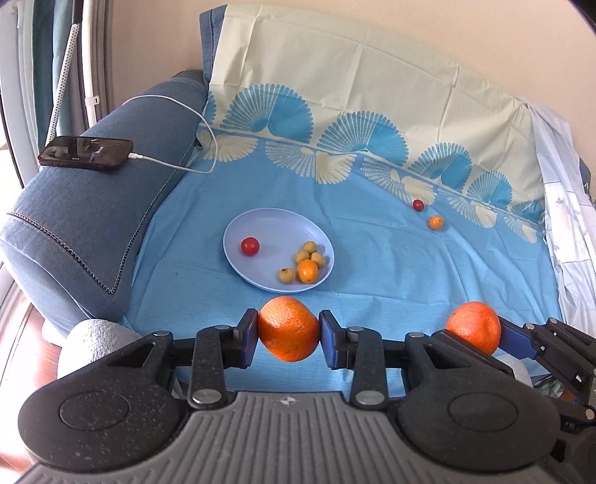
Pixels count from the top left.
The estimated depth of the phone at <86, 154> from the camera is 30.5 centimetres.
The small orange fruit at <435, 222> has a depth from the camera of 62.3 centimetres.
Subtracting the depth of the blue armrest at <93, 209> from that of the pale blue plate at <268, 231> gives 21.9 centimetres.
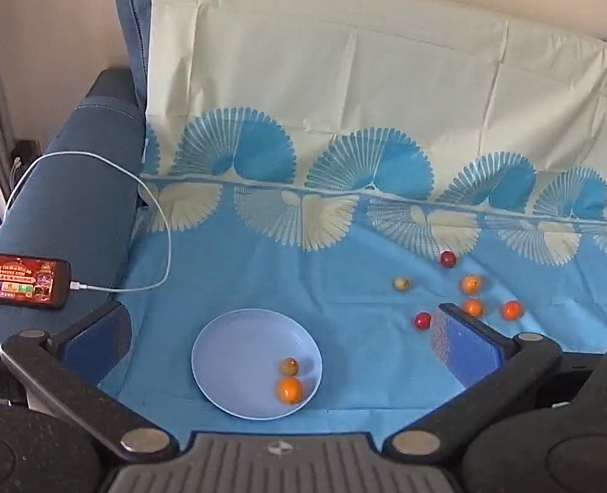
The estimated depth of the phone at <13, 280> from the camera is 50.0 centimetres.
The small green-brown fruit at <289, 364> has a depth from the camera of 67.0 centimetres.
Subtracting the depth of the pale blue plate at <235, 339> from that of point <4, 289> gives -20.8 centimetres.
